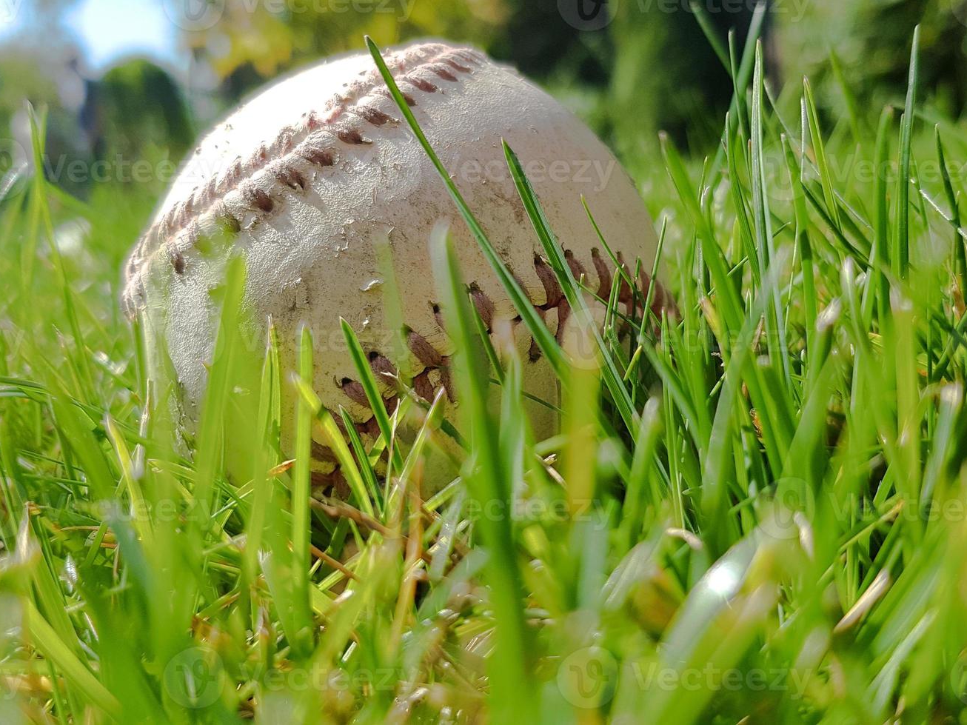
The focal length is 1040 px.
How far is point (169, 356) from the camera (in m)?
0.139
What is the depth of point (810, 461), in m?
0.096
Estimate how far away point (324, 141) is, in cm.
14.3
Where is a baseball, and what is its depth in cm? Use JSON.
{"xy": [363, 201], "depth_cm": 13.8}
